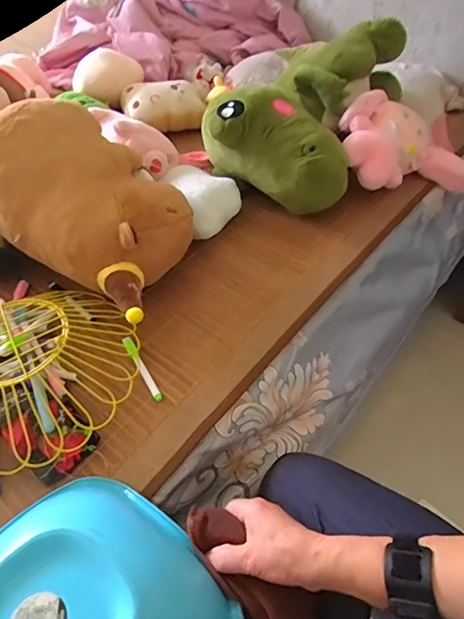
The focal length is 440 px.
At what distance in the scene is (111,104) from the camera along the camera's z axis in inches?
41.05

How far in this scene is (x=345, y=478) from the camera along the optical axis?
512 mm

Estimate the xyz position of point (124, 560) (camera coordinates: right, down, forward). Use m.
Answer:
(-0.091, 0.212, 0.370)

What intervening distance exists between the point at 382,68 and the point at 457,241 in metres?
0.398

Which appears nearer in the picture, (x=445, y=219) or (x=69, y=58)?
(x=445, y=219)

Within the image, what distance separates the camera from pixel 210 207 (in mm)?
740

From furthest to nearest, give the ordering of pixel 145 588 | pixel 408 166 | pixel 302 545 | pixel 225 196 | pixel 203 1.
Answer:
pixel 203 1, pixel 408 166, pixel 225 196, pixel 302 545, pixel 145 588

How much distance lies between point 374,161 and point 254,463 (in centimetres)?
57.5

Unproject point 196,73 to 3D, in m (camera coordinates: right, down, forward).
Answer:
(-0.090, -0.590, 1.108)

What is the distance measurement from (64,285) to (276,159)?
1.332ft

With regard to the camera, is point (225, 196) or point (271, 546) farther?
point (225, 196)

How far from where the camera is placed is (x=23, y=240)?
63.0 centimetres

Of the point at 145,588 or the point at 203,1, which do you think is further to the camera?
the point at 203,1

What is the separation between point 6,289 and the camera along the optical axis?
698 millimetres

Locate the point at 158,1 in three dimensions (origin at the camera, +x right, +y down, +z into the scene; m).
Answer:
(-0.205, -0.863, 1.245)

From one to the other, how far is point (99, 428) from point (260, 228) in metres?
0.437

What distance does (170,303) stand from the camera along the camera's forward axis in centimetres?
67.7

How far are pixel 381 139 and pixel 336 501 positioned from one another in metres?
0.636

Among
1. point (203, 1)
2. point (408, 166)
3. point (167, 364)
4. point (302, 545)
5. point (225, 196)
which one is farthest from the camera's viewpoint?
point (203, 1)

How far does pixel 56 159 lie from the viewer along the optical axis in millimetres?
598

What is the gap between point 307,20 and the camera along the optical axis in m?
1.196

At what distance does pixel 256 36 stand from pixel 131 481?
1180 mm

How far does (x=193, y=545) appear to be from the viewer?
436mm
